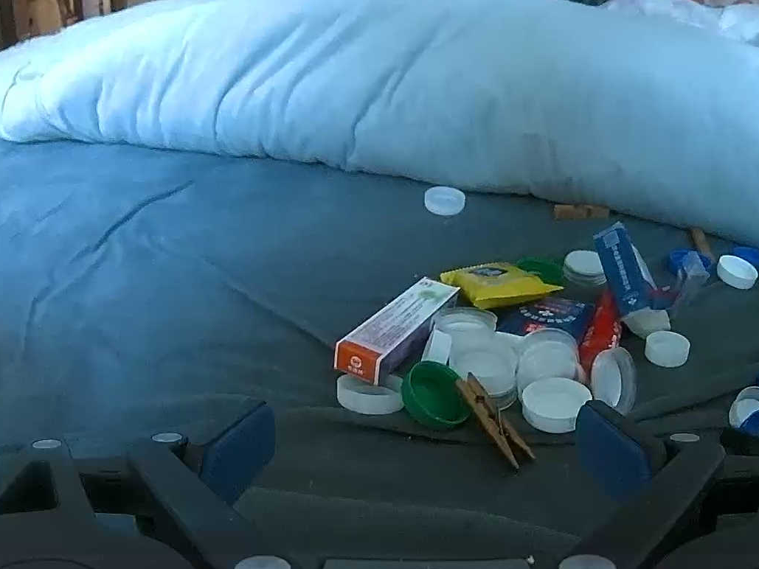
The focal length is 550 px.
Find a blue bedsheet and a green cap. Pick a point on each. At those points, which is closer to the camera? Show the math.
Blue bedsheet: pixel (48, 250), depth ≈ 43.3 cm
Green cap: pixel (435, 393), depth ≈ 29.6 cm
Comparison: 29.6 < 43.3
Closer: green cap
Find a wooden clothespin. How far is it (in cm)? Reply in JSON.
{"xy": [494, 419], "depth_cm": 28.9}
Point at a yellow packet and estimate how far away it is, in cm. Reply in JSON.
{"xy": [501, 283], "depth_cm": 38.0}
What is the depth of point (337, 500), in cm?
24.2
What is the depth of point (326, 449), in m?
0.28
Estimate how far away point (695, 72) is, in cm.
50.4
